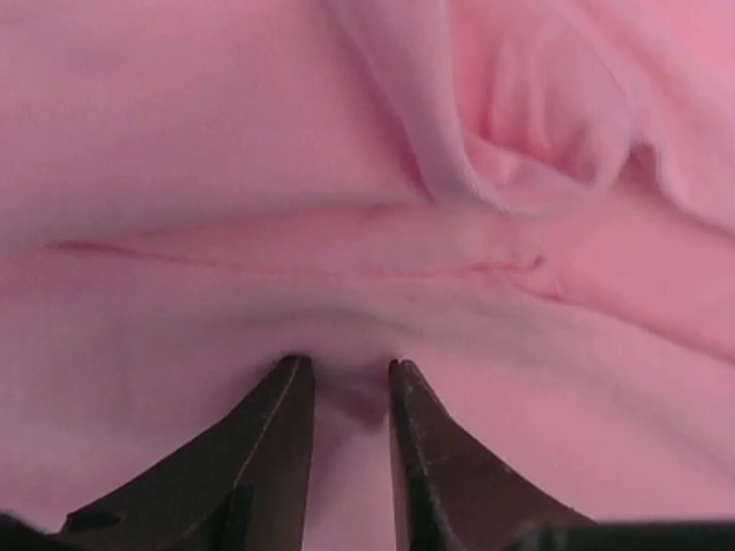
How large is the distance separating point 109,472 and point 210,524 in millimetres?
84

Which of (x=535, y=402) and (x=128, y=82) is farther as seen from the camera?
(x=535, y=402)

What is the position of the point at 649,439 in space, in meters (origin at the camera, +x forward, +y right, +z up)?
(0.167, 0.066, -0.038)

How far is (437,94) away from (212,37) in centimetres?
4.0

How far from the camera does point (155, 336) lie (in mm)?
139

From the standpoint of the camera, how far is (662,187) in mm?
144

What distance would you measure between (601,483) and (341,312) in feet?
0.255

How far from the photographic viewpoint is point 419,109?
0.128 meters

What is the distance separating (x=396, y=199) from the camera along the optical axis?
136mm

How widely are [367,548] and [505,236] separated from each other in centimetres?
7.7

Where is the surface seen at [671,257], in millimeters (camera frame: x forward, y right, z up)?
(155, 67, 4)

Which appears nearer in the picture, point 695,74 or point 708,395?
point 695,74

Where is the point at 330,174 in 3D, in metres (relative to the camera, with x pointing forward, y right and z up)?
(0.131, -0.007, 0.018)

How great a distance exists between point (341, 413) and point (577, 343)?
0.169 ft

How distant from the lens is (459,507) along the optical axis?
0.076 metres

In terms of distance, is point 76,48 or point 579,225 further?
point 579,225

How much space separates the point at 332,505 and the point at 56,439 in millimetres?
59

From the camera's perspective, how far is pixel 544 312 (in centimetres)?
14.4

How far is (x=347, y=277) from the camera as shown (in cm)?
13.9

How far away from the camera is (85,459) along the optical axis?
0.475 feet

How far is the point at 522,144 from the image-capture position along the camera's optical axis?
0.451 feet
